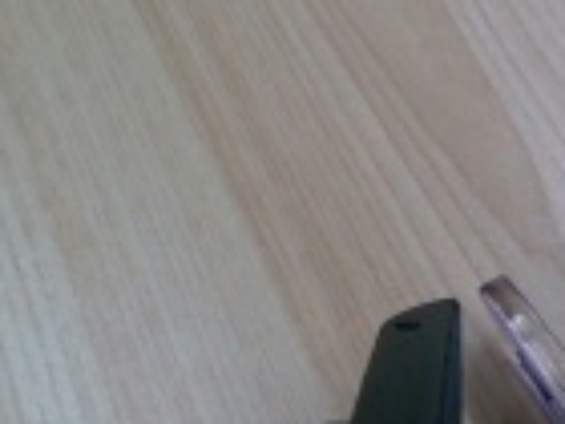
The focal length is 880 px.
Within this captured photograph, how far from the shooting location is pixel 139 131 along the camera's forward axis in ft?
0.515

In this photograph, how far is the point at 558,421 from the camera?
0.364 ft

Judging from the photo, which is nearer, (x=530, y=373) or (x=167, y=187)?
(x=530, y=373)

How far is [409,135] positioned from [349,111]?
12 mm

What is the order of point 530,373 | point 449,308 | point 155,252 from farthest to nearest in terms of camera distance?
1. point 155,252
2. point 530,373
3. point 449,308

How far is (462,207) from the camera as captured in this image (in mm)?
135

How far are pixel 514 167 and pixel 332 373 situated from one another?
4.4cm

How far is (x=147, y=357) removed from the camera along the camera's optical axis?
13.2cm

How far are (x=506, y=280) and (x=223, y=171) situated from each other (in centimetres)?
5.0

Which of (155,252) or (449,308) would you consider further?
(155,252)

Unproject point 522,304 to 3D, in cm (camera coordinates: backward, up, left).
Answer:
(-12.3, -1.3, -3.4)

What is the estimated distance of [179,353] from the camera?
131 mm

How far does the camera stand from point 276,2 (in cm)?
16.9

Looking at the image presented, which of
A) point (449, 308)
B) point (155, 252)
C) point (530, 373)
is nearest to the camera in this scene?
point (449, 308)

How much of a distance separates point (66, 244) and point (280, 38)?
0.051 metres

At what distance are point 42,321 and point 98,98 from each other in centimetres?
4.3

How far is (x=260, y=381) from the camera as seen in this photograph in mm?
126

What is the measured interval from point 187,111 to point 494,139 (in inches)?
2.04

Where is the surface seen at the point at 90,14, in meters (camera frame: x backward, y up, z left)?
(-0.175, 0.035, 0.033)

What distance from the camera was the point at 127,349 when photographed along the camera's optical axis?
0.134 meters

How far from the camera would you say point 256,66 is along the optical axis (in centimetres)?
16.1

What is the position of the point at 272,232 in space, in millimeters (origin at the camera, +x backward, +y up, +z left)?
(-140, -3, 1)
